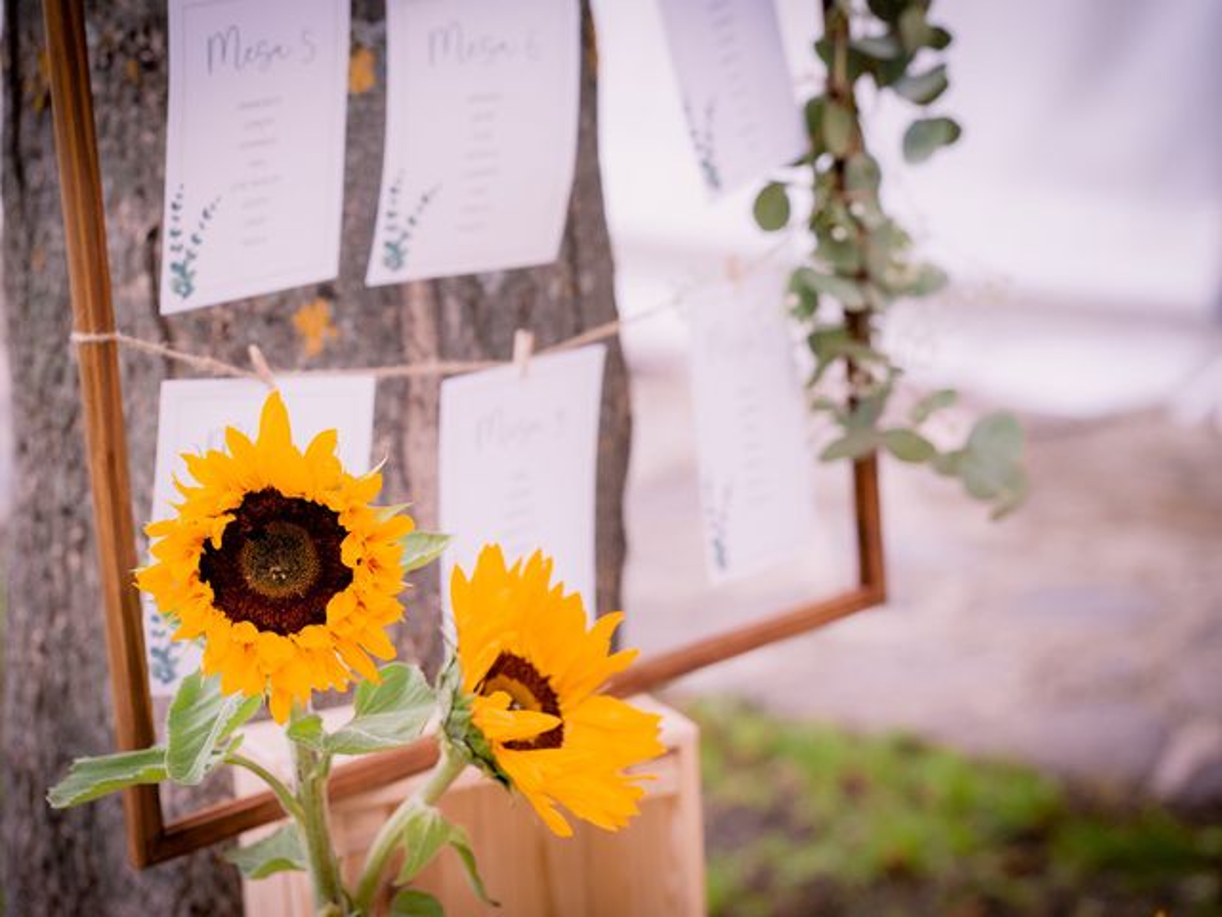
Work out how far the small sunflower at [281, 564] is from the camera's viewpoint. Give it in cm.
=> Looks like 81.5 cm.
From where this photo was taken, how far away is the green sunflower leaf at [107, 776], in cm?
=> The depth is 87.6 cm.
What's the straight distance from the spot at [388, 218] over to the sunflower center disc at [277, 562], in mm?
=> Approximately 284 mm.
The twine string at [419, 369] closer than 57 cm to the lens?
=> No
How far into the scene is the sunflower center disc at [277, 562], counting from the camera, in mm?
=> Depth: 814 mm.
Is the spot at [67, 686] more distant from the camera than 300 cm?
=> No
